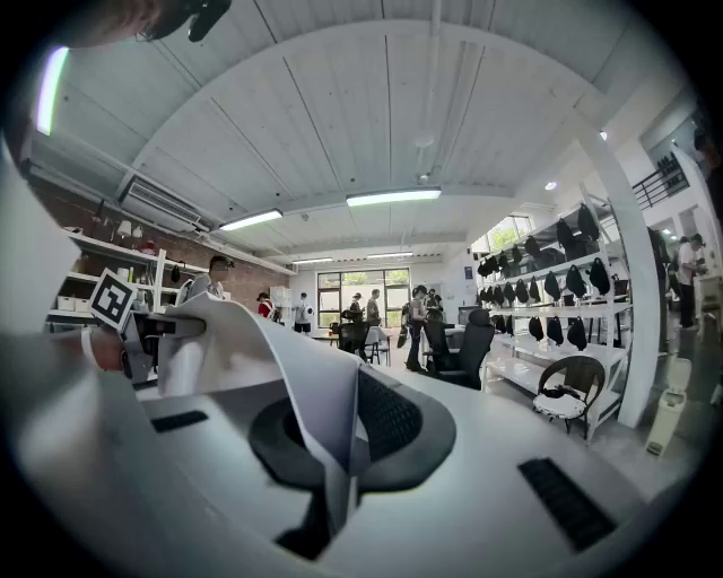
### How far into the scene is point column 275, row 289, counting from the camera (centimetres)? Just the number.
505.3

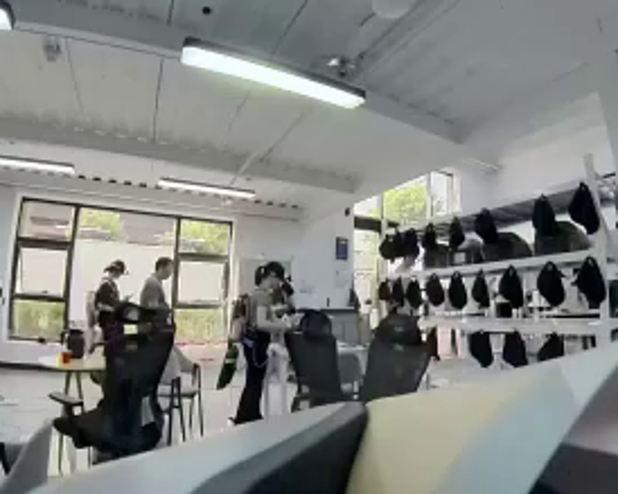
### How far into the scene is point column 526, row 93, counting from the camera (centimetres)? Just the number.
230.7

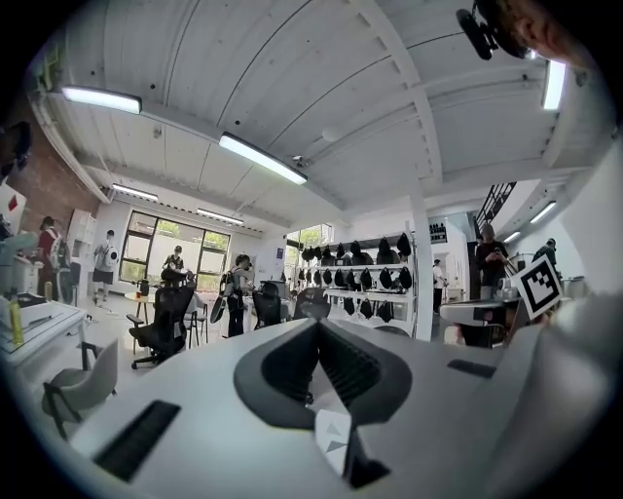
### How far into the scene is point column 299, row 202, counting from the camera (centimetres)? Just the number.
317.6

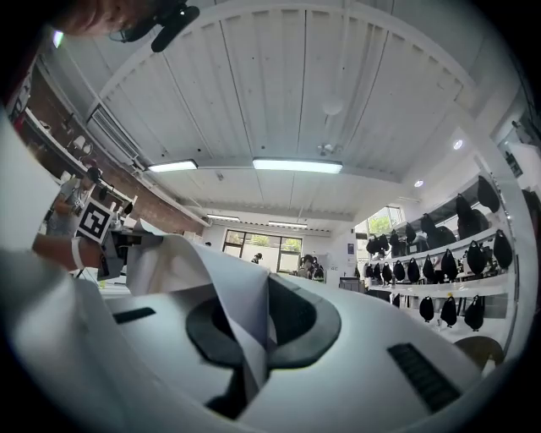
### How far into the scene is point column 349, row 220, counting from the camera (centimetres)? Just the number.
333.2

